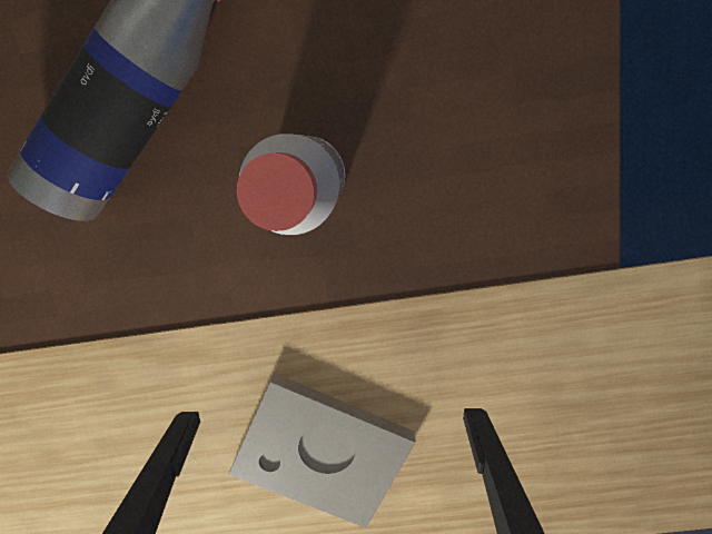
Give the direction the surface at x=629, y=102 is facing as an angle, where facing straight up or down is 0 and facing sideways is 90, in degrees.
90°
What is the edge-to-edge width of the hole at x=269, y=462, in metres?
0.015 metres
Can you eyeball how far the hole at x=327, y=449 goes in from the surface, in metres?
0.003 metres
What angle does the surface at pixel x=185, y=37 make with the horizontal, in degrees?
58°
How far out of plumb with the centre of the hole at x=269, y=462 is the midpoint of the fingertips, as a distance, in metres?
0.130 metres
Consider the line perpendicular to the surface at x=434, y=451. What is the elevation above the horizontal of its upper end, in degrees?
90°
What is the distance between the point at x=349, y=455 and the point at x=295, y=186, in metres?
0.210 metres
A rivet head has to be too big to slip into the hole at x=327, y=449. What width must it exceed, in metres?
0.039 metres
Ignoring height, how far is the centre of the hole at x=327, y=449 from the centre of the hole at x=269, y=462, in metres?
0.041 metres
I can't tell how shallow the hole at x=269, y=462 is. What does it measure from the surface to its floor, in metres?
0.004 metres
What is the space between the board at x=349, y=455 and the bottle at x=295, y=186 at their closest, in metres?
0.110 metres
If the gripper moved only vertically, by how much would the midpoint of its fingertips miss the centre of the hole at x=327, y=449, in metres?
0.109 metres
